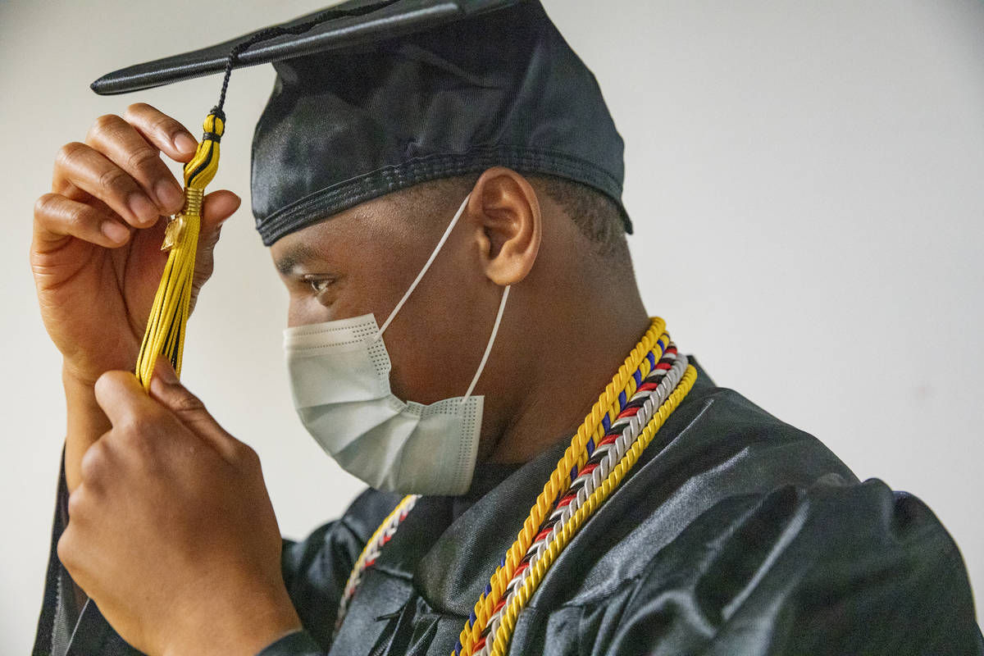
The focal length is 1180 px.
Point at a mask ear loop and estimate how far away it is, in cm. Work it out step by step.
Position in the image: (425, 266)
Opposite edges: (378, 337), (471, 192)
Span in pixels = √((471 - 378)² + (337 - 192)²) = 172 px
Real span ≈ 9.2 cm
Depth = focal length · real span / span in pixels = 1180 · 9.2 / 172 = 63.1 cm
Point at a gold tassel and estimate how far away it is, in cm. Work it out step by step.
Position in the image: (181, 259)
Opposite edges: (148, 389), (216, 107)
Span in pixels = √((216 - 148)² + (389 - 107)²) = 290 px
Real span ≈ 14.8 cm
Depth = focal length · real span / span in pixels = 1180 · 14.8 / 290 = 60.2 cm
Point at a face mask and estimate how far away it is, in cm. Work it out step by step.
Position in the image: (372, 407)
Opposite edges: (307, 328), (466, 489)
Span in pixels = √((466 - 307)² + (489 - 328)²) = 226 px
Real span ≈ 12.5 cm
Depth = focal length · real span / span in pixels = 1180 · 12.5 / 226 = 65.3 cm
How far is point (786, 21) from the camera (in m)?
0.86
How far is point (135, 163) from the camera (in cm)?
60.3
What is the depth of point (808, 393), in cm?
87.0
